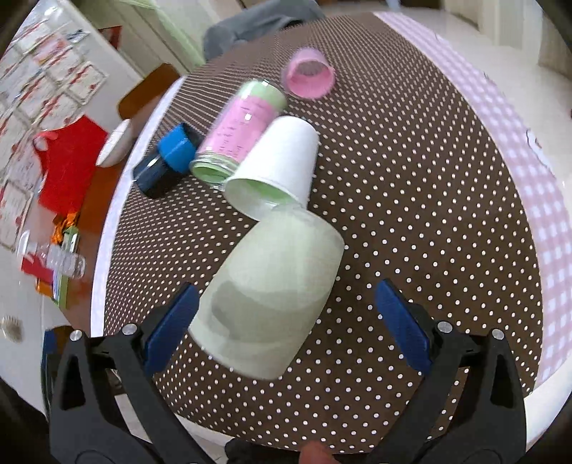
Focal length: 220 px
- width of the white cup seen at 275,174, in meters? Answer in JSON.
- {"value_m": 0.061}
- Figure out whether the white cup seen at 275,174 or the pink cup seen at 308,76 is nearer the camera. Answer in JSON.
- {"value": "white cup"}
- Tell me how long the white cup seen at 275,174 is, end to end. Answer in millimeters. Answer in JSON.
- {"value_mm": 105}
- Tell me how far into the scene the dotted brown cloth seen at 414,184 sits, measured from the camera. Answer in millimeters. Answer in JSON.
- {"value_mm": 176}
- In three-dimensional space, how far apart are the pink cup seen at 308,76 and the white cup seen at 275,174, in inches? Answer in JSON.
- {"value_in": 7.7}
